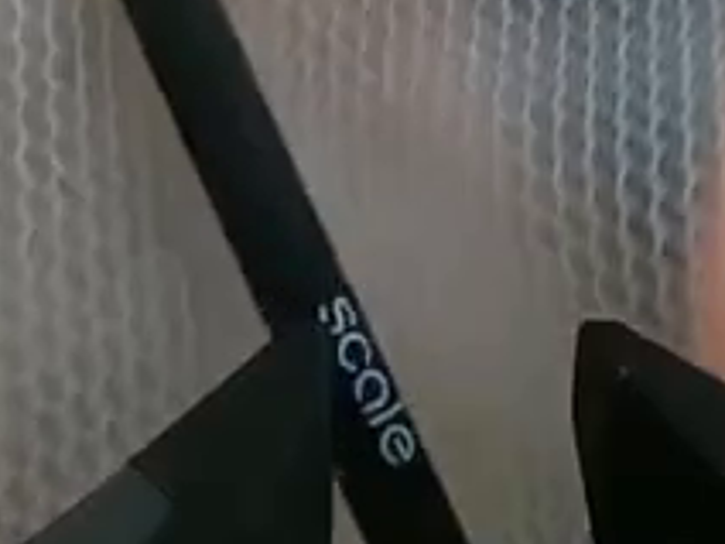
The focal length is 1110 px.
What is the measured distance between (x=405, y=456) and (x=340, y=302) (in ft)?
0.062

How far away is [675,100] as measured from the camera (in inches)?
5.77

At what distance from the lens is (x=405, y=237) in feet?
0.457

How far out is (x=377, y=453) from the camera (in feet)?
0.423

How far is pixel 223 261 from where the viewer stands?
0.430ft

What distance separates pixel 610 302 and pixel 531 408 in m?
0.017

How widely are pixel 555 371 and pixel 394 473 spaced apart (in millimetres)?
25

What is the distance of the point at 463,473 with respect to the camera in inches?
5.32

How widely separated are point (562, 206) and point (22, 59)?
0.069 meters

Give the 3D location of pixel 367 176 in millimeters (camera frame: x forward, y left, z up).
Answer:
(140, -1, 12)

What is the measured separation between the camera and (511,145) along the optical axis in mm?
143

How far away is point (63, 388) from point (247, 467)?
4.9cm

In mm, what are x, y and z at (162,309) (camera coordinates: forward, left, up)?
(127, 23, -4)

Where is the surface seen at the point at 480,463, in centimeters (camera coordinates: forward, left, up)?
(13.6, -1.4, -2.3)

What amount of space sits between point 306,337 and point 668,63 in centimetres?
7.3

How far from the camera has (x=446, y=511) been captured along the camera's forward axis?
130mm

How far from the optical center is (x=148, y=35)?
131 mm

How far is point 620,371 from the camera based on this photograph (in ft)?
0.307
